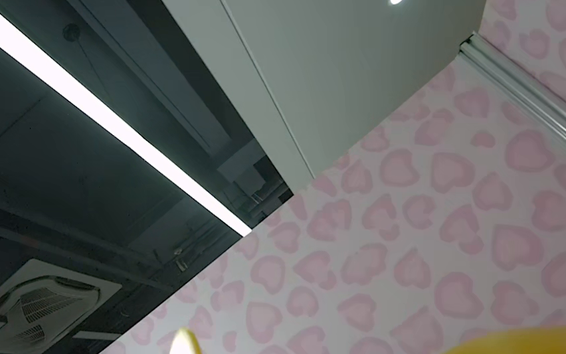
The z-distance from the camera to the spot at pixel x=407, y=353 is 77 cm.
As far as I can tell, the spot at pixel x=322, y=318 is 82 cm from the camera.
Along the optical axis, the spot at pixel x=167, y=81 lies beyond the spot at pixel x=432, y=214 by 183 cm.
